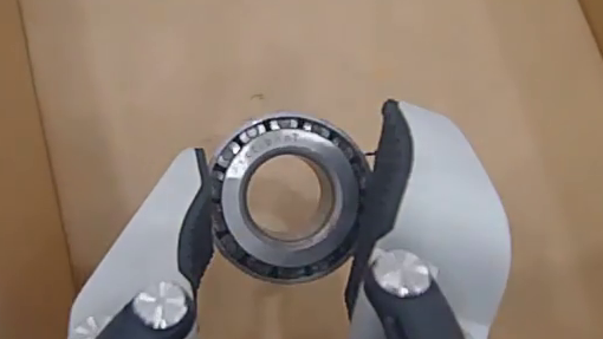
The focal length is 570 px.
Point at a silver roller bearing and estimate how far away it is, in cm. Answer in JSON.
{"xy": [304, 254], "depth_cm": 12.5}
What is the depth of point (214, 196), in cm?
12.4
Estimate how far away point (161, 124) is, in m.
0.20
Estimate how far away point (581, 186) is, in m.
0.19
